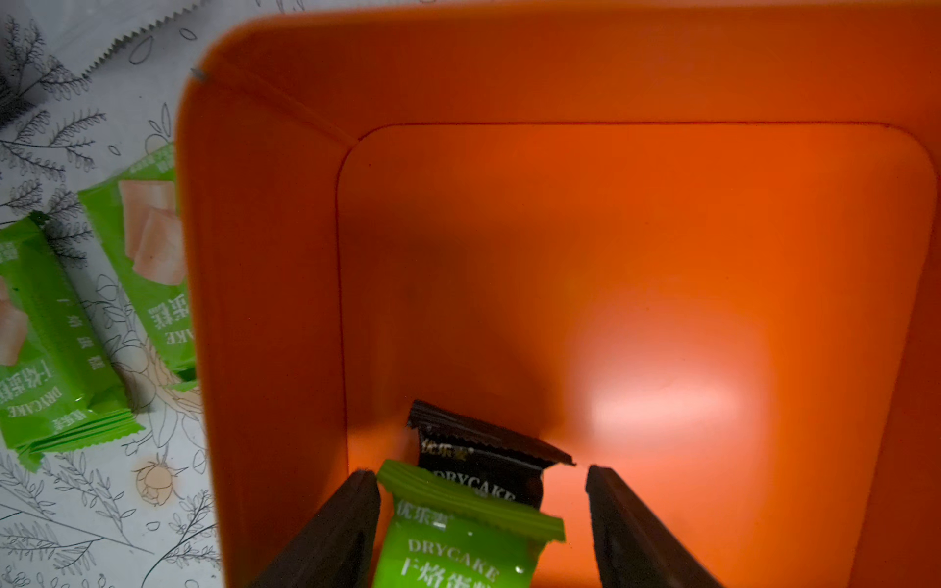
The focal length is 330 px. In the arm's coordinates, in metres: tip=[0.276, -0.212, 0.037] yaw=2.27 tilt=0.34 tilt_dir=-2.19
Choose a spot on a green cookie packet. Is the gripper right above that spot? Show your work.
Green cookie packet: pixel (458, 550)
Spot straight below the gripper: (474, 481)
Error right in the picture ≈ -0.003 m
Error up in the picture ≈ -0.010 m
Picture right, in the arm's axes = (cos(yaw), sin(yaw)) = (cos(2.27), sin(2.27)) = (-0.644, 0.765)
Picture up, in the arm's axes = (-sin(yaw), cos(yaw)) = (-0.765, -0.644)
Move = error right × picture right + error up × picture up = -0.003 × (-0.644, 0.765) + (-0.010) × (-0.765, -0.644) = (0.010, 0.004) m
Target = tip + move = (0.276, -0.212) + (0.010, 0.004) = (0.286, -0.208) m
Length of the move = √(0.010² + 0.004²) = 0.011 m
Lined up (within 0.02 m)? 0.011 < 0.02, so yes
